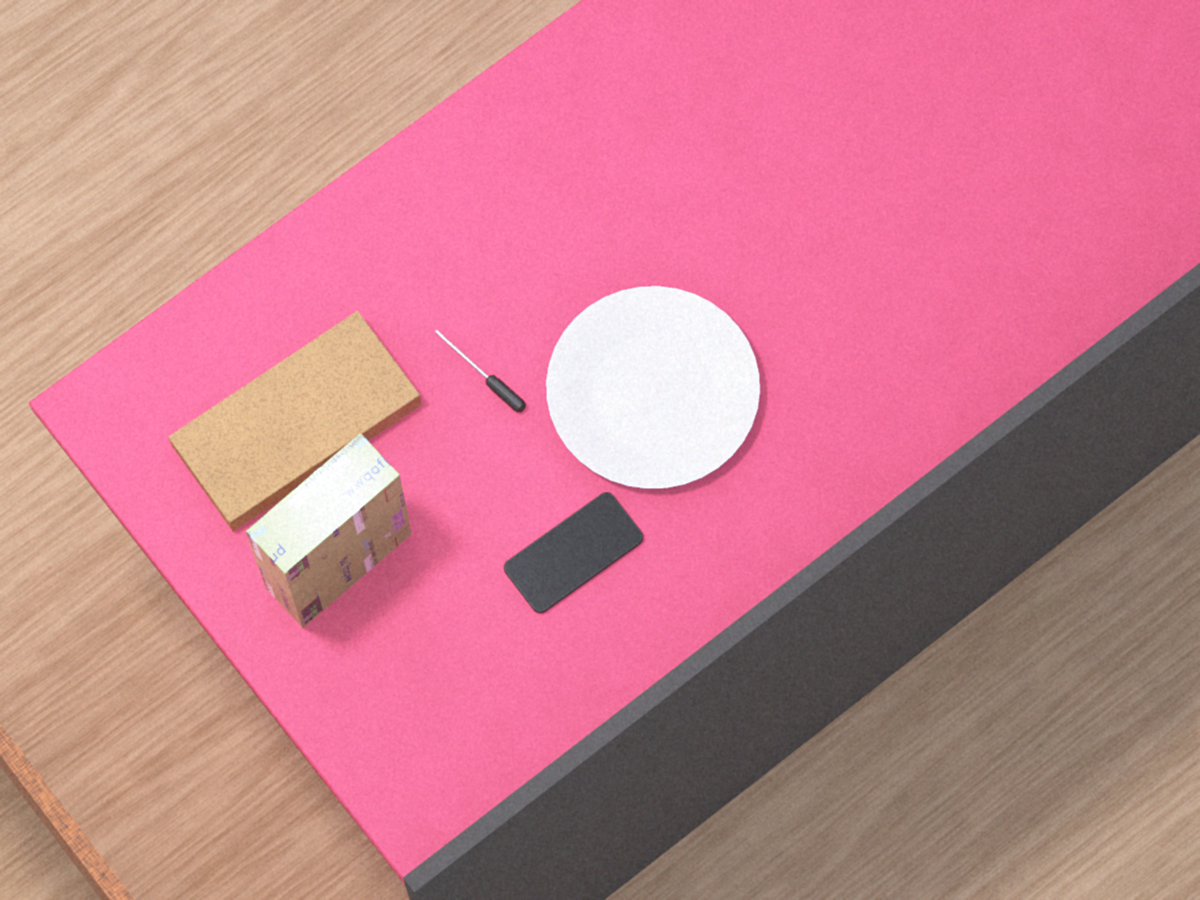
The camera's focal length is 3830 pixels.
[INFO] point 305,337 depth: 436 centimetres
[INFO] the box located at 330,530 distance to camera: 405 centimetres
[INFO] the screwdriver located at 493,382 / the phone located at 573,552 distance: 22 centimetres
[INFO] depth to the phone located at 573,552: 427 centimetres
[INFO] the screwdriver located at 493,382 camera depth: 432 centimetres
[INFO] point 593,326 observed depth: 434 centimetres
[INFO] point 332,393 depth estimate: 430 centimetres
